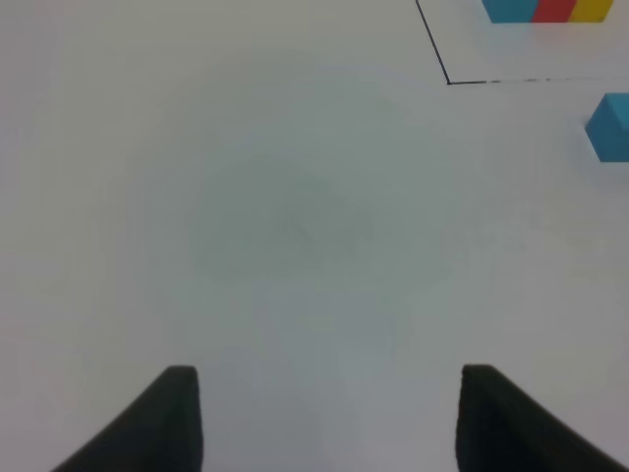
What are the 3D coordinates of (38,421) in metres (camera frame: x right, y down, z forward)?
(-0.156, 0.107, 0.344)

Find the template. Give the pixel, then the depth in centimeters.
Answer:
[521,54], 58.2 centimeters

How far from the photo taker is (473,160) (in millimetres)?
494

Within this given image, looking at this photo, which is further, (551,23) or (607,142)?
(551,23)

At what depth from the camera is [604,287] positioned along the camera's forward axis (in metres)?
0.430

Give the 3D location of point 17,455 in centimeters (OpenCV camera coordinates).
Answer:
(-16.3, 12.3, 33.2)

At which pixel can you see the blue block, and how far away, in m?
[610,129], 0.503 m

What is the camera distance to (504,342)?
398 mm

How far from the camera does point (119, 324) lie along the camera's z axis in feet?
1.257

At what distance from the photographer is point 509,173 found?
19.26 inches

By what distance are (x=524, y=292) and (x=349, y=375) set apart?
14.2 centimetres

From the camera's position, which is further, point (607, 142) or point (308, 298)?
point (607, 142)

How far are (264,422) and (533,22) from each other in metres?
0.489

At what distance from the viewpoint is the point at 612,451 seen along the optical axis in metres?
0.361

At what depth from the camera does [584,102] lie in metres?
0.548

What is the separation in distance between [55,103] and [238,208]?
0.184 metres

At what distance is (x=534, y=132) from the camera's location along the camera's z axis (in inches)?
20.46

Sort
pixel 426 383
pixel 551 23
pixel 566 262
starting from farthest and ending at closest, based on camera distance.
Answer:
1. pixel 551 23
2. pixel 566 262
3. pixel 426 383

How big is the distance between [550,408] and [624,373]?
60mm
